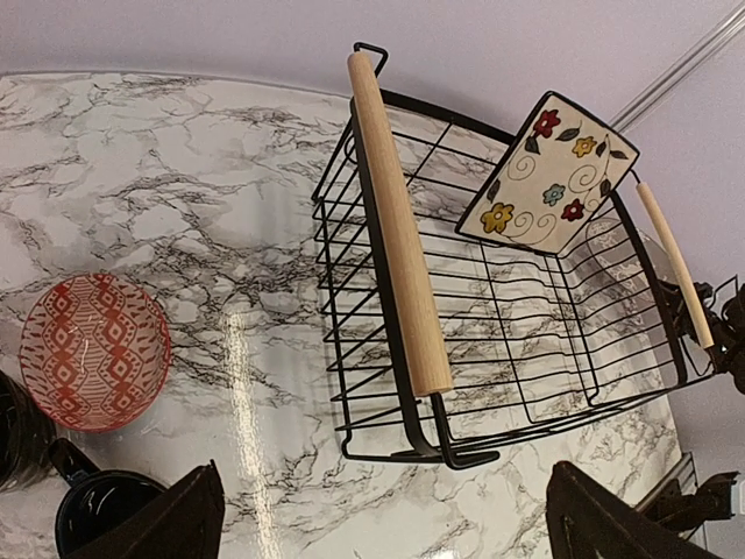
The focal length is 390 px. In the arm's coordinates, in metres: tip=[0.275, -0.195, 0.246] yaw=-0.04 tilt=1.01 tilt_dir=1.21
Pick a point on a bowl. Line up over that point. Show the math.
Bowl: pixel (96, 349)
Going straight down, the gripper lands at: (251, 481)
Error right in the image ≈ -0.143 m
Error up in the image ≈ 0.083 m
Image right, in the arm's axes = (cos(yaw), sin(yaw)) = (cos(-0.04), sin(-0.04)) = (0.999, -0.040)
Image up, in the arm's axes = (-sin(yaw), cos(yaw)) = (0.040, 0.999)
Move = error right · image right + error up · image up = -0.143 · (0.999, -0.040) + 0.083 · (0.040, 0.999) = (-0.140, 0.089) m
New position = tip + move = (0.275, -0.195) + (-0.140, 0.089) = (0.135, -0.106) m
Distance to move = √((-0.140)² + 0.089²) = 0.166 m
Lined up to begin with (within 0.02 m)? 0.166 ≥ 0.02, so no
